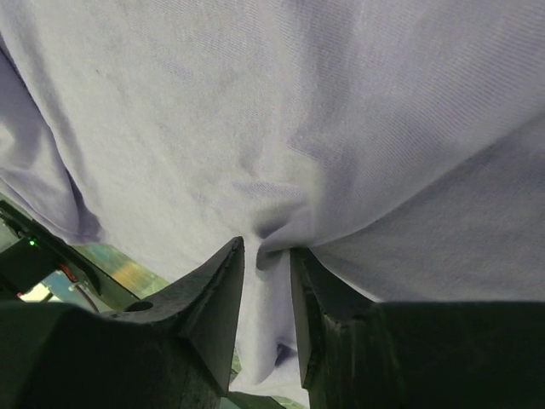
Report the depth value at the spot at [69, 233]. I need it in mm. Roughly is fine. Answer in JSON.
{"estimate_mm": 292}
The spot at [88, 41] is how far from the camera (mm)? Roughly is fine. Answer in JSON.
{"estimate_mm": 134}
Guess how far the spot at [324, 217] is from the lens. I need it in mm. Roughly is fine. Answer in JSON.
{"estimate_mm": 116}
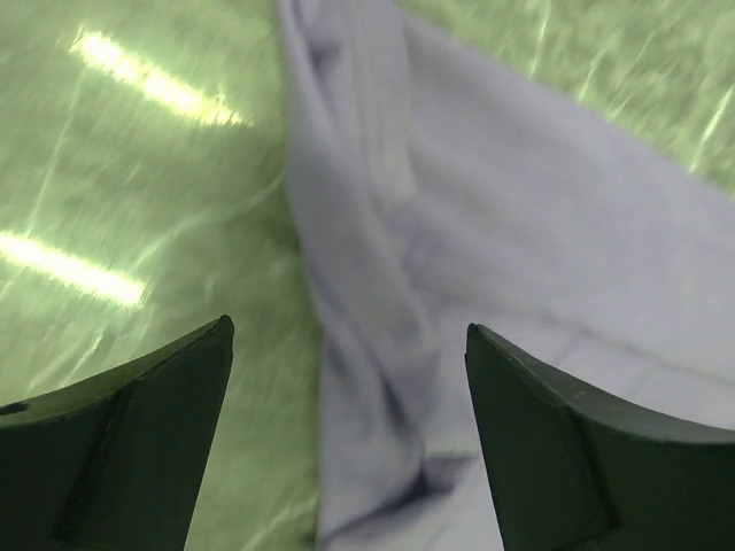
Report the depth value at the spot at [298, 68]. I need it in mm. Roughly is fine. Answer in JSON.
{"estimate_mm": 180}
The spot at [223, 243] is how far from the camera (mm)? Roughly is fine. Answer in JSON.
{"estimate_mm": 189}
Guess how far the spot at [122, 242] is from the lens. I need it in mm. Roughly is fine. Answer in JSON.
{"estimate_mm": 177}
